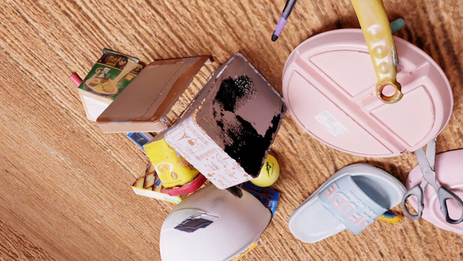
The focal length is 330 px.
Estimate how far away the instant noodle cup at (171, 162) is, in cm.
70.2
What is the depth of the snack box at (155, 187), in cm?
80.7
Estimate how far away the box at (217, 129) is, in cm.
51.6
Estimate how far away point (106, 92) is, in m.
0.584
